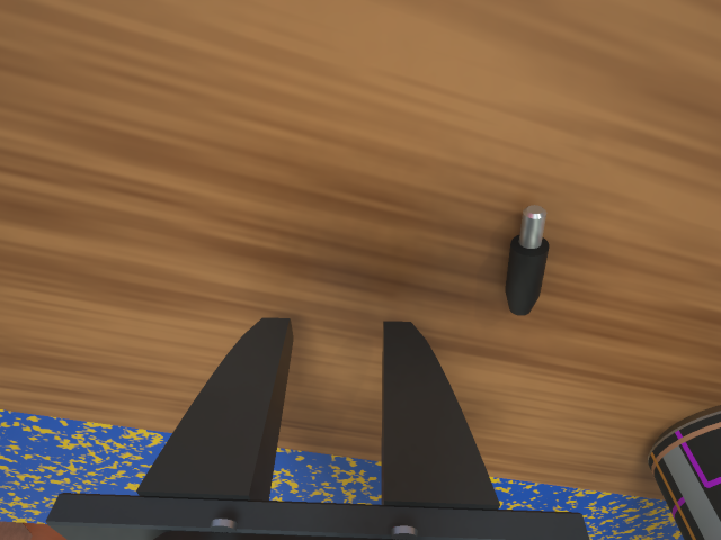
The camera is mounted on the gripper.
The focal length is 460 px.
Q: Is the spot at x=9, y=167 less than 7 cm from the camera?
A: No.
Q: Give me the direct distance from the spot at x=344, y=44 to the plug at x=527, y=262. Answer in centimetres. Digits only.
A: 6.8
Q: Distance from the spot at x=691, y=191 to the spot at x=380, y=353 in centimetres? Digits only.
A: 9.9
Q: What's the length of the vector from the spot at x=500, y=188 to the spot at x=9, y=167 in centimetres? Digits only.
A: 11.8
Q: Please tell me the depth of the plug at x=527, y=262 as seen from the camera. Answer in centimetres. Digits only.
A: 11.8
